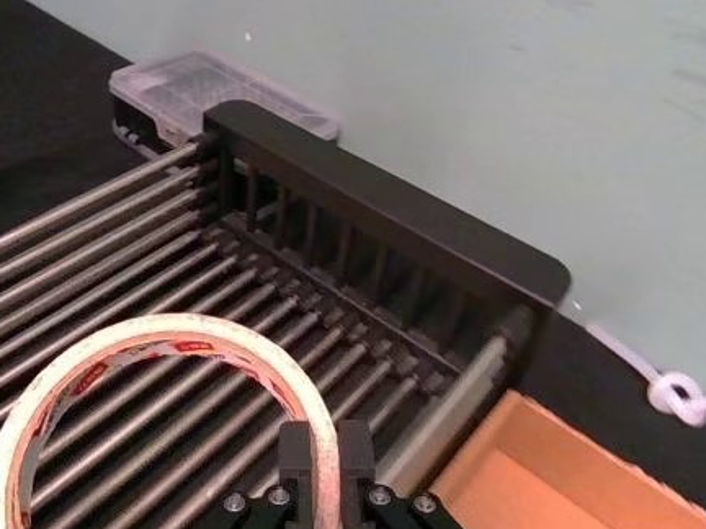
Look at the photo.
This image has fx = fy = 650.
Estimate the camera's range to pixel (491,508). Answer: 29.5 cm
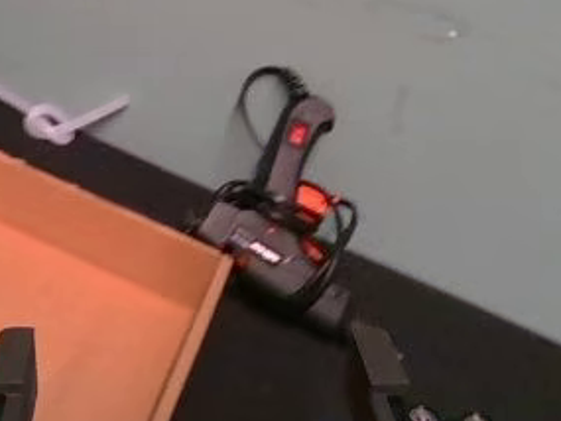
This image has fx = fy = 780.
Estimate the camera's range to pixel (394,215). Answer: 47.0 cm
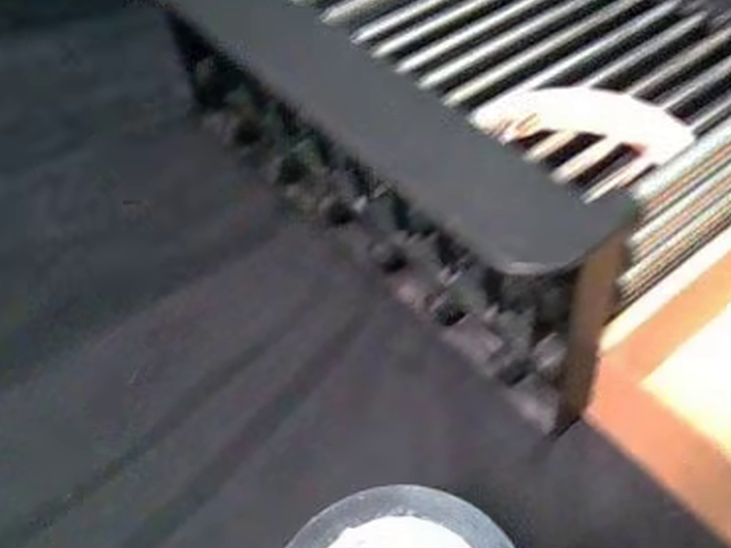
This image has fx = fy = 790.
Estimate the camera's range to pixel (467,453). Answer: 23.6 cm
